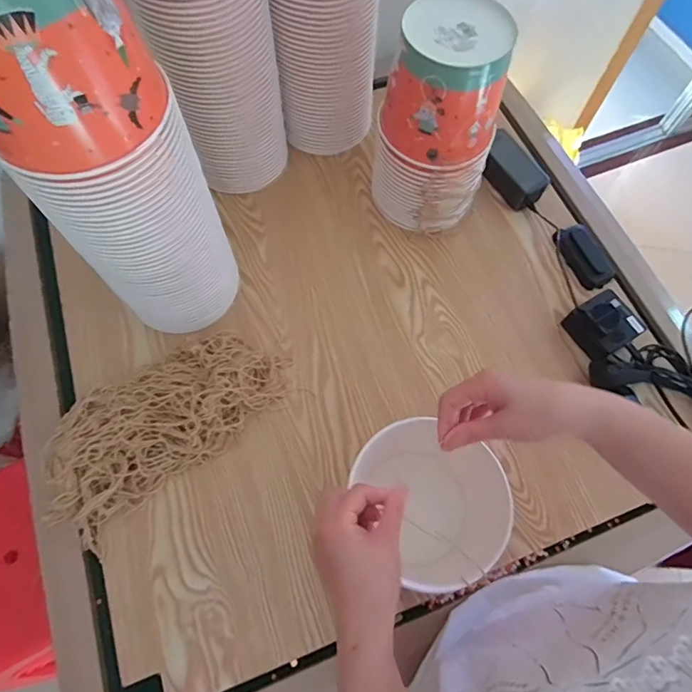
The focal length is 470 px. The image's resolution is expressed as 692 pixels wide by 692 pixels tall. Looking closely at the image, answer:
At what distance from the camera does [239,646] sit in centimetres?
54.0

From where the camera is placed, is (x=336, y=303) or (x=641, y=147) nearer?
(x=336, y=303)

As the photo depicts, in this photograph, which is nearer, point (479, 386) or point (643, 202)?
point (479, 386)

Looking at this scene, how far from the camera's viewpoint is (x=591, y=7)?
125.6cm

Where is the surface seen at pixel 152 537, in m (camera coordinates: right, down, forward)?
(-0.233, 0.231, 0.576)

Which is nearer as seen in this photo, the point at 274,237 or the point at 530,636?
the point at 530,636

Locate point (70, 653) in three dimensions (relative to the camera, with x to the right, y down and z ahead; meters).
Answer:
(-0.311, 0.347, 0.540)

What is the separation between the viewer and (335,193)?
2.564ft

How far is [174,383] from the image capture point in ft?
1.984

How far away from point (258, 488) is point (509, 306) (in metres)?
0.445

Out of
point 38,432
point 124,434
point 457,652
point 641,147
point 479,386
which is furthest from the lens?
point 641,147

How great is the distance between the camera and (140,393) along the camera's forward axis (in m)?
0.592

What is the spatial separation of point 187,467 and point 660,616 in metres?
0.507

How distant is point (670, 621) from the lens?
0.302m

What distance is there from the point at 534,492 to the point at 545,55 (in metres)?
1.405

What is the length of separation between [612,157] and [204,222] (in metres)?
1.923

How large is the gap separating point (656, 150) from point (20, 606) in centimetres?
244.9

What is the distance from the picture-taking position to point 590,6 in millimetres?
1255

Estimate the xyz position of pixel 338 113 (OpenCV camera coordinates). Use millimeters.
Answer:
(-13, -380, 763)

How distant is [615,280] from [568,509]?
348mm

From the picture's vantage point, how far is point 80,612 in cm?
55.4

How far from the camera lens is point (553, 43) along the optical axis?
1.399 metres

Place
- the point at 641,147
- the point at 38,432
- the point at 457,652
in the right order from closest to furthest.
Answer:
the point at 457,652
the point at 38,432
the point at 641,147
